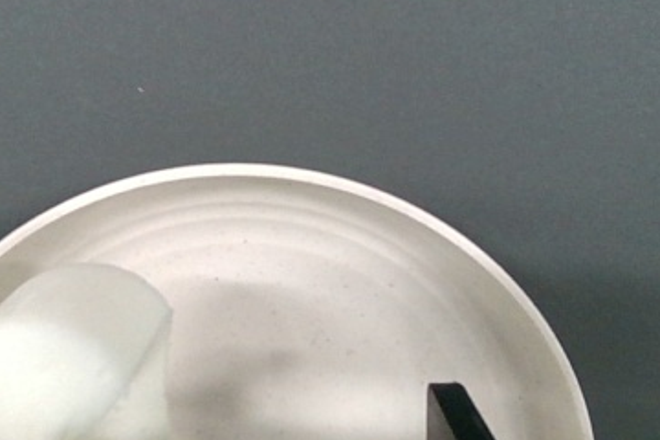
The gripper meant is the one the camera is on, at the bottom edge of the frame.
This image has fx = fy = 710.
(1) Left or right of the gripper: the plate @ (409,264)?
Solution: Right.
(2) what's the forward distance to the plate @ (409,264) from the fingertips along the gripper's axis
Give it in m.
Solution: 0.046 metres.
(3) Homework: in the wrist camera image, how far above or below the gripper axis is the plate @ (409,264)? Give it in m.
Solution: 0.029 metres up.
